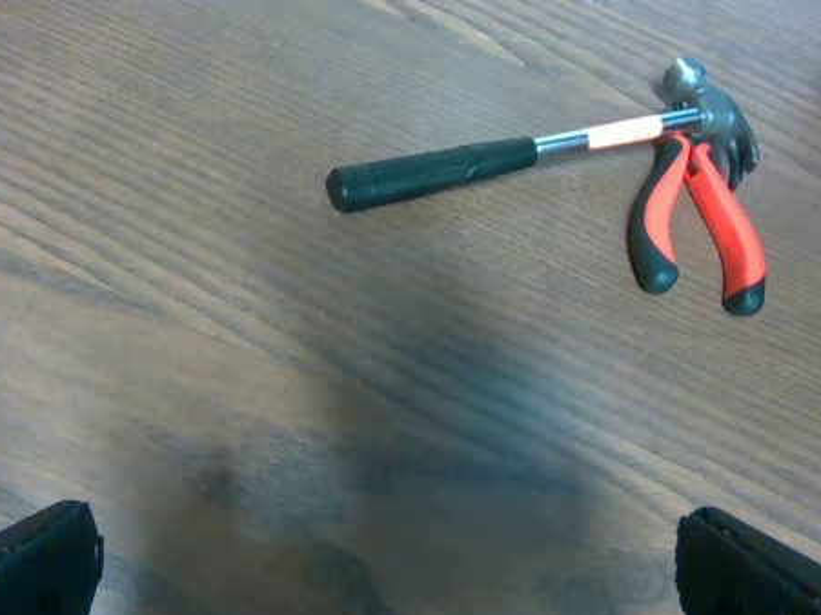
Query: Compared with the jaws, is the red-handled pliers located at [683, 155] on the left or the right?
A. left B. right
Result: B. right
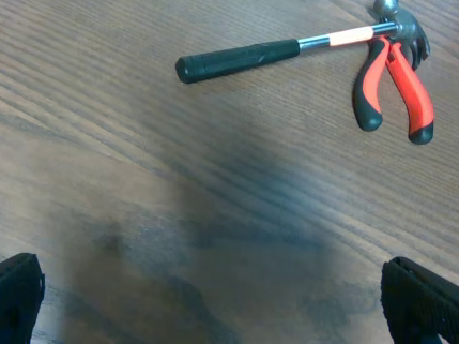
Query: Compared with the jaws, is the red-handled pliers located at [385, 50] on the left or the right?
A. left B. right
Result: B. right
